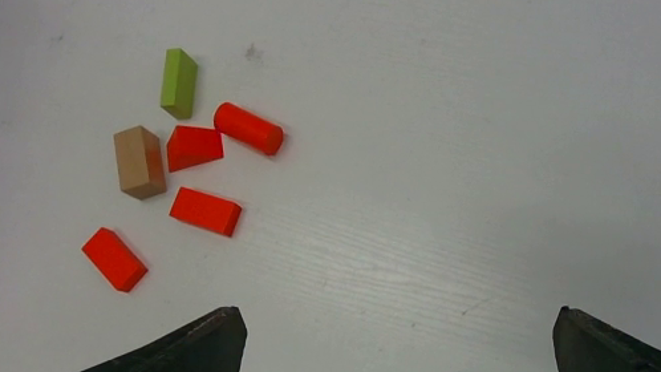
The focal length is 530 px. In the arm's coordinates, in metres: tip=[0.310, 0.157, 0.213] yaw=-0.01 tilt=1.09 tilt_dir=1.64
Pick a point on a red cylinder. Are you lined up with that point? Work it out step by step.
Red cylinder: pixel (242, 125)
Spot straight below the gripper: (450, 347)
Error right in the picture ≈ -0.149 m
Error up in the picture ≈ 0.165 m
Picture right, in the arm's axes = (cos(yaw), sin(yaw)) = (cos(-0.01), sin(-0.01)) = (1.000, -0.010)
Picture up, in the arm's axes = (-sin(yaw), cos(yaw)) = (0.010, 1.000)
Move = error right × picture right + error up × picture up = -0.149 × (1.000, -0.010) + 0.165 × (0.010, 1.000) = (-0.147, 0.166) m
Goal = tip + move = (0.310, 0.157) + (-0.147, 0.166) = (0.163, 0.323) m
Length of the move = √((-0.147)² + 0.166²) = 0.222 m
Lined up (within 0.02 m)? 0.222 ≥ 0.02, so no
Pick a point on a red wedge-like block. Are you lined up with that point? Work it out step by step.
Red wedge-like block: pixel (194, 145)
Spot straight below the gripper: (450, 347)
Error right in the picture ≈ -0.193 m
Error up in the picture ≈ 0.156 m
Picture right, in the arm's axes = (cos(yaw), sin(yaw)) = (cos(-0.01), sin(-0.01)) = (1.000, -0.010)
Picture up, in the arm's axes = (-sin(yaw), cos(yaw)) = (0.010, 1.000)
Move = error right × picture right + error up × picture up = -0.193 × (1.000, -0.010) + 0.156 × (0.010, 1.000) = (-0.191, 0.158) m
Goal = tip + move = (0.310, 0.157) + (-0.191, 0.158) = (0.119, 0.315) m
Length of the move = √((-0.191)² + 0.158²) = 0.248 m
Lined up (within 0.02 m)? 0.248 ≥ 0.02, so no
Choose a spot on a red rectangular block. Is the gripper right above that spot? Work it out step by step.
Red rectangular block: pixel (215, 214)
Spot straight below the gripper: (450, 347)
Error right in the picture ≈ -0.171 m
Error up in the picture ≈ 0.099 m
Picture right, in the arm's axes = (cos(yaw), sin(yaw)) = (cos(-0.01), sin(-0.01)) = (1.000, -0.010)
Picture up, in the arm's axes = (-sin(yaw), cos(yaw)) = (0.010, 1.000)
Move = error right × picture right + error up × picture up = -0.171 × (1.000, -0.010) + 0.099 × (0.010, 1.000) = (-0.170, 0.101) m
Goal = tip + move = (0.310, 0.157) + (-0.170, 0.101) = (0.140, 0.258) m
Length of the move = √((-0.170)² + 0.101²) = 0.198 m
Lined up (within 0.02 m)? 0.198 ≥ 0.02, so no
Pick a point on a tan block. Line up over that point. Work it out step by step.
Tan block: pixel (138, 145)
Spot straight below the gripper: (450, 347)
Error right in the picture ≈ -0.234 m
Error up in the picture ≈ 0.156 m
Picture right, in the arm's axes = (cos(yaw), sin(yaw)) = (cos(-0.01), sin(-0.01)) = (1.000, -0.010)
Picture up, in the arm's axes = (-sin(yaw), cos(yaw)) = (0.010, 1.000)
Move = error right × picture right + error up × picture up = -0.234 × (1.000, -0.010) + 0.156 × (0.010, 1.000) = (-0.232, 0.158) m
Goal = tip + move = (0.310, 0.157) + (-0.232, 0.158) = (0.078, 0.315) m
Length of the move = √((-0.232)² + 0.158²) = 0.281 m
Lined up to begin with (within 0.02 m)? 0.281 ≥ 0.02, so no
